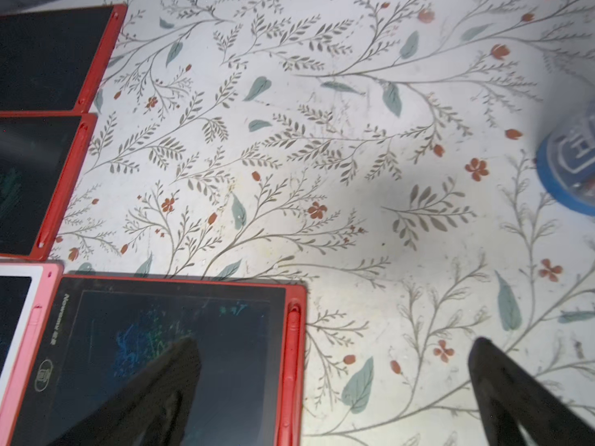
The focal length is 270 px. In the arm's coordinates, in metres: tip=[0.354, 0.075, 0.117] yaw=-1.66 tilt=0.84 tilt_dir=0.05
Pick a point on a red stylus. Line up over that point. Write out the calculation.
Red stylus: at (292, 359)
Spot straight below the gripper: (360, 332)
Offset right in the image ≈ -0.049 m
Offset up in the image ≈ -0.017 m
Image right, in the arm's axes = (cos(yaw), sin(yaw)) = (cos(-1.66), sin(-1.66)) = (-0.089, -0.996)
Image up, in the arm's axes = (-sin(yaw), cos(yaw)) = (0.996, -0.089)
Move = offset right × image right + offset up × image up = -0.049 × (-0.089, -0.996) + (-0.017) × (0.996, -0.089) = (-0.013, 0.050) m
New position = tip + move = (0.354, 0.075) + (-0.013, 0.050) = (0.341, 0.125) m
Length of the move = √((-0.013)² + 0.050²) = 0.052 m
Lined up before the move (within 0.02 m)? 0.052 ≥ 0.02, so no
